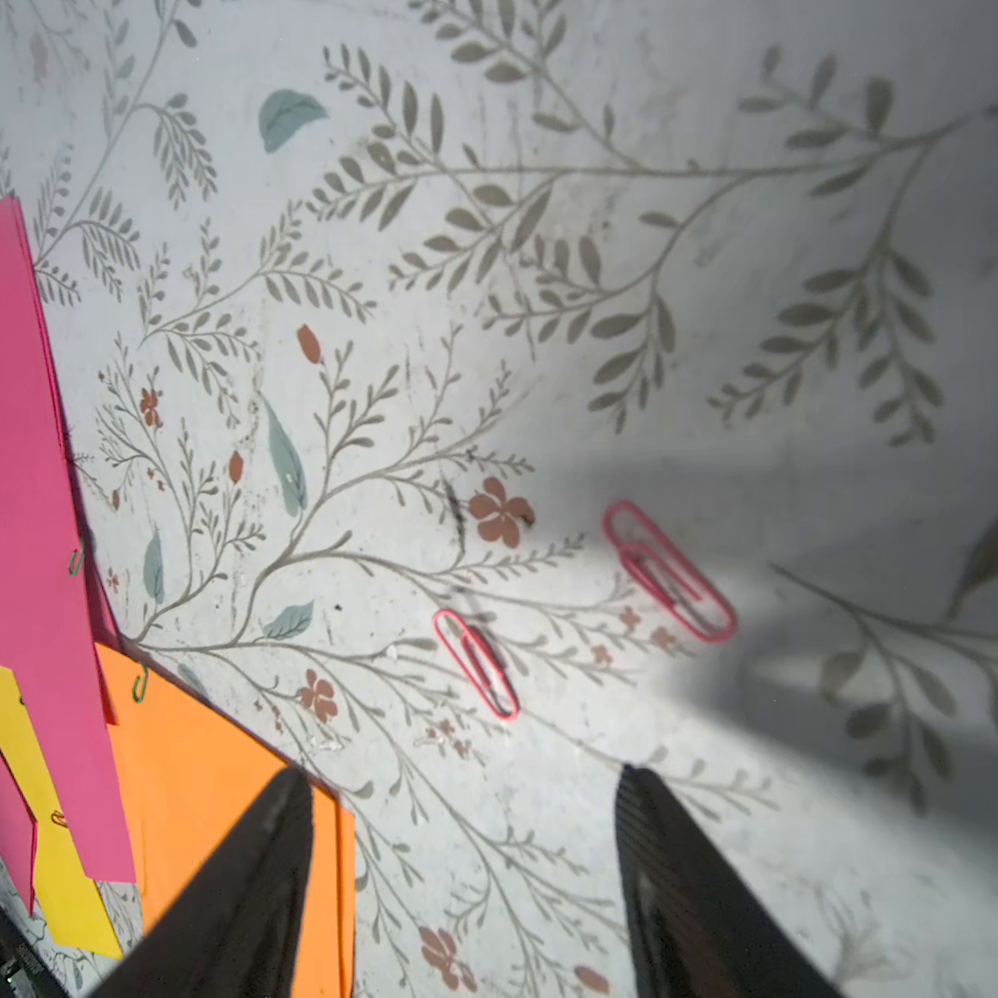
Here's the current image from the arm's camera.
Forward distance along the gripper's axis, fingertips to the green paperclip at (x=139, y=684) (mm)? Reply in plain English.
The green paperclip at (x=139, y=684): 112 mm.

Relative to my gripper, is the green paperclip at (x=139, y=684) on the left or the right? Reply in plain English.
Left, no doubt.

